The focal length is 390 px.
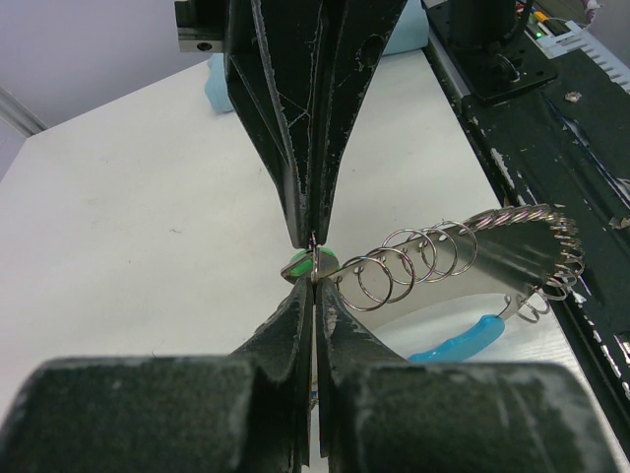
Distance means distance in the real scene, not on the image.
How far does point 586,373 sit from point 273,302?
0.22m

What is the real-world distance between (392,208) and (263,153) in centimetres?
18.5

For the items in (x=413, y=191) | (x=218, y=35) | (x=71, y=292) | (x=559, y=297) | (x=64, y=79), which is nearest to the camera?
(x=218, y=35)

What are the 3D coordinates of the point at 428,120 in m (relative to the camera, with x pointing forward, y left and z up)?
(0.374, -0.105, 0.112)

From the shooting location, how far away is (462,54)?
394 millimetres

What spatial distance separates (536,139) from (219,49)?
26.9 cm

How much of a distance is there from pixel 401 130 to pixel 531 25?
18.5 centimetres

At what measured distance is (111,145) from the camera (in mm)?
580

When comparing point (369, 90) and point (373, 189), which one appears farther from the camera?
point (369, 90)

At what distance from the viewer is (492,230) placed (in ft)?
0.54

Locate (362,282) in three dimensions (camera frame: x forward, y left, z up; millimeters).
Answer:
(155, -17, -19)

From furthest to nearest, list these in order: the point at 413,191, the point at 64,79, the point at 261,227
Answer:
the point at 64,79 > the point at 261,227 > the point at 413,191

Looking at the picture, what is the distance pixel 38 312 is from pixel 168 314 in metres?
0.18

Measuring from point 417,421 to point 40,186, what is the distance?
711 mm

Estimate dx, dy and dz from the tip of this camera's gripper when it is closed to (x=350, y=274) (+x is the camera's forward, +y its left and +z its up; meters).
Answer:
(0.003, -0.014, 0.004)

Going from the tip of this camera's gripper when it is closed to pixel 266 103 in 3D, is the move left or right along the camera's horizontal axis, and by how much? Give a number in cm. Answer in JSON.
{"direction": "left", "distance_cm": 1.8}

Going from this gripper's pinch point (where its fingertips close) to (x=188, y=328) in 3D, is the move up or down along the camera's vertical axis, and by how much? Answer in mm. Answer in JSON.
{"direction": "down", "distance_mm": 61}

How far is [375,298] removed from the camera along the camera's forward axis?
0.16m

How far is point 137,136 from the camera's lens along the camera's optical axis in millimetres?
567

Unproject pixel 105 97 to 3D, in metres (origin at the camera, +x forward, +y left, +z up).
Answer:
(0.728, 0.412, 0.265)

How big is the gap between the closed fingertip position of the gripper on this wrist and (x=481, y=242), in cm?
7.6

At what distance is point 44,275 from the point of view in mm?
450

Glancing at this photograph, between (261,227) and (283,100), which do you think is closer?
(283,100)

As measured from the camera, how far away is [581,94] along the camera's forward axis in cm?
32.1

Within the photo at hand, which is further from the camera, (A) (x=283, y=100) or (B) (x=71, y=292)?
(B) (x=71, y=292)

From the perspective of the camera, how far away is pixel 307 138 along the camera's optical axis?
0.13 m

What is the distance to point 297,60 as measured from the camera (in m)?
0.11
